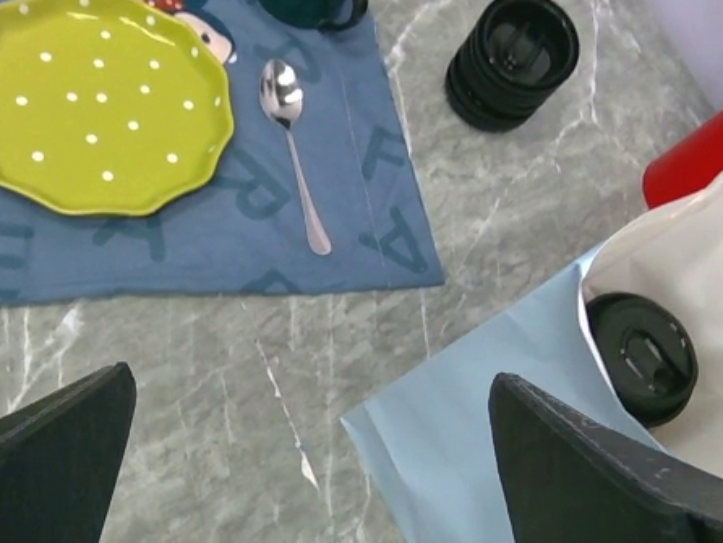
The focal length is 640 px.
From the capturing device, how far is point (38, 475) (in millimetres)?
100

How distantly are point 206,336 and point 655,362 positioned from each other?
0.291m

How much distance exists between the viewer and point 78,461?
0.115 metres

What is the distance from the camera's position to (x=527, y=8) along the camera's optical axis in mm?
549

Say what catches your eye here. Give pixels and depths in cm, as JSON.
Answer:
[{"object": "bag", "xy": [451, 420], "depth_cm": 31.5}]

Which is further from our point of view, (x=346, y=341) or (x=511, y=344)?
(x=346, y=341)

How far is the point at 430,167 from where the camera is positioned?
56.1cm

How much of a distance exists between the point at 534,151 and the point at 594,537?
56.1cm

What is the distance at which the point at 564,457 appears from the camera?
0.102 meters

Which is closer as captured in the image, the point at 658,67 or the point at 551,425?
the point at 551,425

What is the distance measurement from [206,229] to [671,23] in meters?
0.650

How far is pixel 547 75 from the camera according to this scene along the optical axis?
547mm

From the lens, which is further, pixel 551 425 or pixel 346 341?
pixel 346 341

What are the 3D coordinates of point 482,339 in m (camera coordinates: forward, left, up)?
(0.276, -0.052, -0.030)

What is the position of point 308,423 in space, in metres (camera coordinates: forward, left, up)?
(0.432, 0.037, -0.105)

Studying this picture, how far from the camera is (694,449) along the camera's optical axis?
37.9 centimetres

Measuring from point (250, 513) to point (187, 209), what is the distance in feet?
0.713

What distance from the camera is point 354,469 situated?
43.0 centimetres
